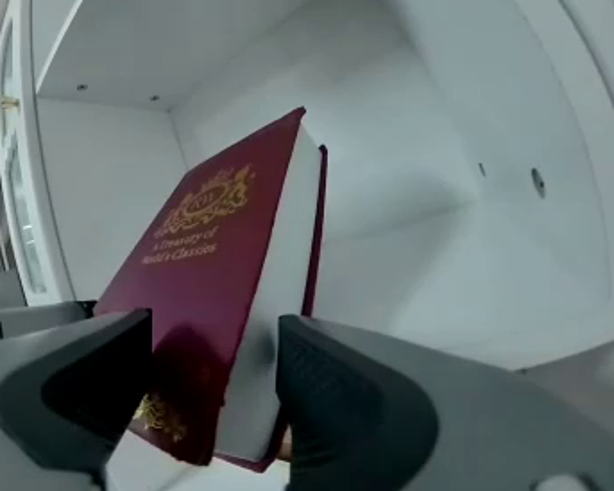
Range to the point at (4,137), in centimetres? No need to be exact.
Approximately 27 centimetres.
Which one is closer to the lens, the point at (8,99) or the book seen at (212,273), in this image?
It's the book seen at (212,273).
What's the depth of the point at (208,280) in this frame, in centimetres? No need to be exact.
Its depth is about 10 centimetres.
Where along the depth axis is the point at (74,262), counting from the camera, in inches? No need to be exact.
Approximately 9 inches.
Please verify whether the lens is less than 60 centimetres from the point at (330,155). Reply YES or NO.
YES.
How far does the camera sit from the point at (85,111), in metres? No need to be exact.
I'd say 0.26 metres.
